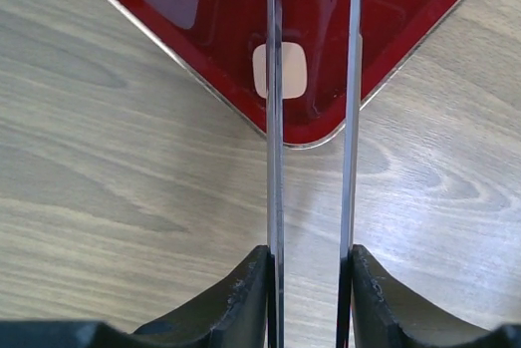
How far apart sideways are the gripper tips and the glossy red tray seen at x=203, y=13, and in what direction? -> Left: 5.4 cm.
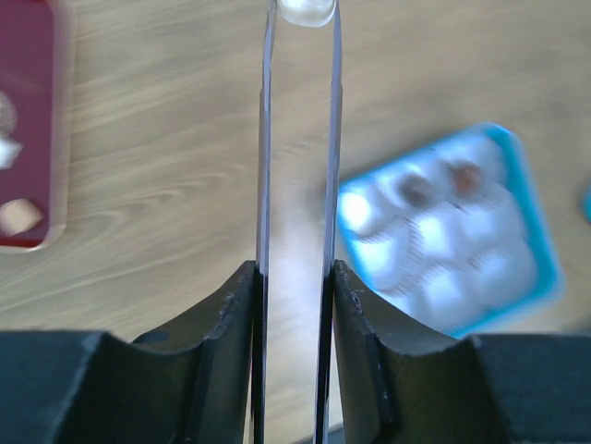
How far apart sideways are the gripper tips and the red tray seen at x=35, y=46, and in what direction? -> Left: 24.8 cm.
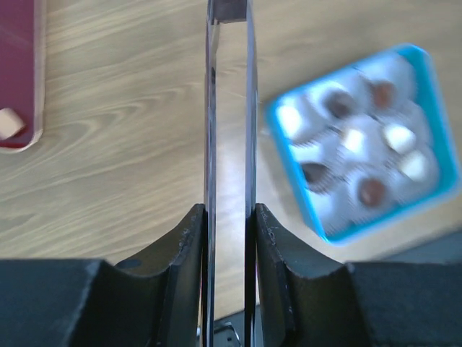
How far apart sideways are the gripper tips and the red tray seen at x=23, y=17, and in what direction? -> Left: 23.4 cm.
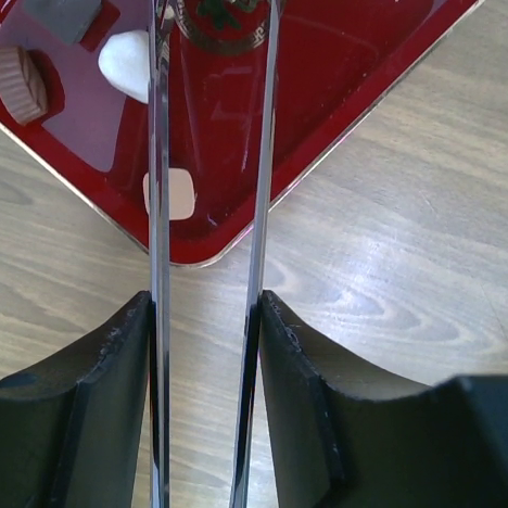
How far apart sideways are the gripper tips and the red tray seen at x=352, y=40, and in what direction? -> Right: 7.1 cm.
